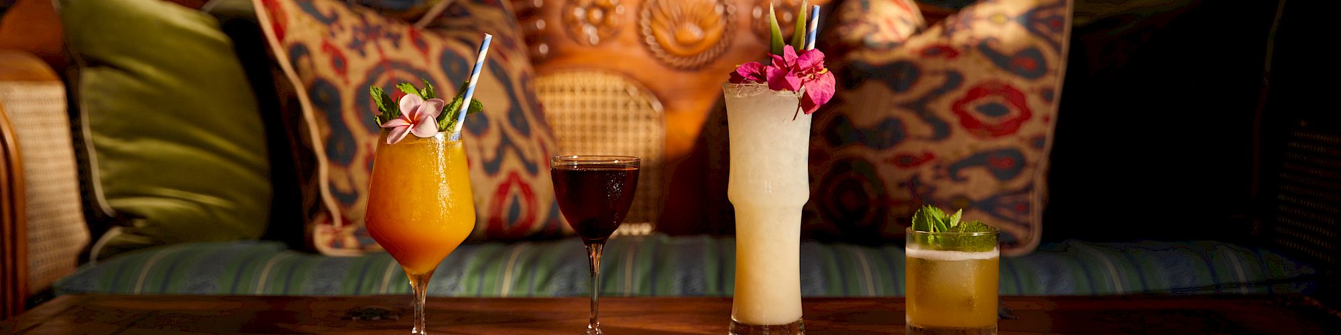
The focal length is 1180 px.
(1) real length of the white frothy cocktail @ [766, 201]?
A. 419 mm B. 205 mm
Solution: B
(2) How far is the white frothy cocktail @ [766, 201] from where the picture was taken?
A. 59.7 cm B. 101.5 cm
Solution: B
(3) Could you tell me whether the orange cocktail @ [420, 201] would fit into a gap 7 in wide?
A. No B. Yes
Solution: B
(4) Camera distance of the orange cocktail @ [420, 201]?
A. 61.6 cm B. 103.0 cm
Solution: B
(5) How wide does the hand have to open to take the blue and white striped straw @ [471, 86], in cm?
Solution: 0.6 cm
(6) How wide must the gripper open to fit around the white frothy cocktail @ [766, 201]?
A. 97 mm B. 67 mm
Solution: B
